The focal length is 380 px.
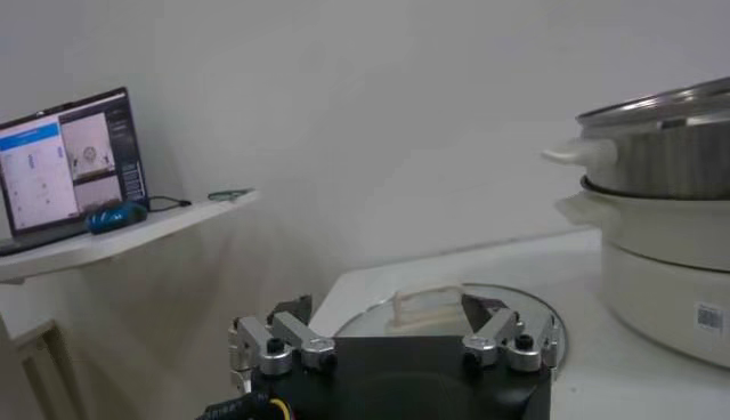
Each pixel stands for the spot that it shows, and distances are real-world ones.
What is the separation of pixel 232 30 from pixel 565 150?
666mm

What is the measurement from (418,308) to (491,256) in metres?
0.220

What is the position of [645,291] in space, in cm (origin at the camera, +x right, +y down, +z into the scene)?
(25.2, 7.1, 33.8)

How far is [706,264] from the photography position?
0.946ft

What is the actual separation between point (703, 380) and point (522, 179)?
441 millimetres

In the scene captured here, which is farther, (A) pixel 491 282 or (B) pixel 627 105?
(A) pixel 491 282

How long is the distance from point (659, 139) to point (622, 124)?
0.113 ft

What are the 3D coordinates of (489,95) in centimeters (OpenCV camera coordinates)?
(21.8, -21.2, 67.1)

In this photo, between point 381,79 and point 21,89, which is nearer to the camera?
point 381,79

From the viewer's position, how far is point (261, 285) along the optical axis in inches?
33.29

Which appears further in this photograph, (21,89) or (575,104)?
(21,89)

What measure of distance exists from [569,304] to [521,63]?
0.420m

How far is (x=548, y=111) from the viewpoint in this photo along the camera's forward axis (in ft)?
2.157

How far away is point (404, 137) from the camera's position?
0.716 meters

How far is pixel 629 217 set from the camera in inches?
13.00

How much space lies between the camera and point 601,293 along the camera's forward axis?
45.9 cm

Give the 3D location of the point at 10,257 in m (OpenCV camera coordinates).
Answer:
(-0.448, 0.055, 0.465)

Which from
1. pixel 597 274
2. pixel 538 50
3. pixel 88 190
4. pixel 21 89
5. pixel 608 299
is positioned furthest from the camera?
pixel 21 89

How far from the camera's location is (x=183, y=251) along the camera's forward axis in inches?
34.17

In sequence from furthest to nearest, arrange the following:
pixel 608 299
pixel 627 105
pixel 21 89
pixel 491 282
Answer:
1. pixel 21 89
2. pixel 491 282
3. pixel 627 105
4. pixel 608 299

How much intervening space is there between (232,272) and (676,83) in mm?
923

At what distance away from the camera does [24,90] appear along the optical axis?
85.9 cm

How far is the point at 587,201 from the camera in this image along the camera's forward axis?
374 millimetres
